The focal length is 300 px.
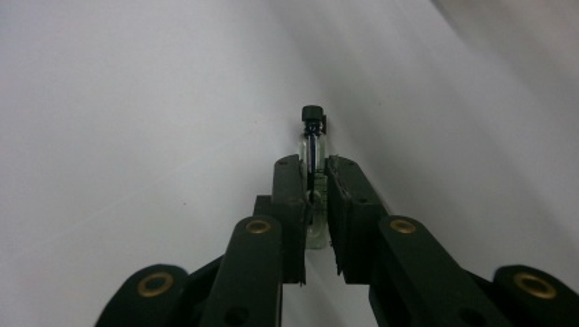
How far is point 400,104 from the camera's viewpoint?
123 mm

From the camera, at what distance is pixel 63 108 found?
0.12 meters

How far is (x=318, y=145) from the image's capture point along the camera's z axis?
9.2 cm

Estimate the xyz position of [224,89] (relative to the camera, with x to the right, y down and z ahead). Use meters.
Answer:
(-0.027, -0.031, 0.124)

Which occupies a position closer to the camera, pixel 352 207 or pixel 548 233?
pixel 352 207

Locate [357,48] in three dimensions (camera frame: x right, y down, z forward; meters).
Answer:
(0.029, -0.050, 0.128)

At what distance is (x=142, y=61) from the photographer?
12.6 cm

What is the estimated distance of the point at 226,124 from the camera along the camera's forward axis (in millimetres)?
121

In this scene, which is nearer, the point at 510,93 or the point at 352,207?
the point at 352,207

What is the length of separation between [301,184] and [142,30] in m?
0.10

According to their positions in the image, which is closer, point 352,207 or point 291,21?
point 352,207

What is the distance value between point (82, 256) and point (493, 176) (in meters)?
0.16

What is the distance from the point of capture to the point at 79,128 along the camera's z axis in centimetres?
12.0

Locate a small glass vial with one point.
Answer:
(312, 145)

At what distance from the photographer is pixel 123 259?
10.9cm

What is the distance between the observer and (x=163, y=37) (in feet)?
0.42

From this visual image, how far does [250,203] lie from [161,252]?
0.04m

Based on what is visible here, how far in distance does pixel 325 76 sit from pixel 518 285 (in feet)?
0.31
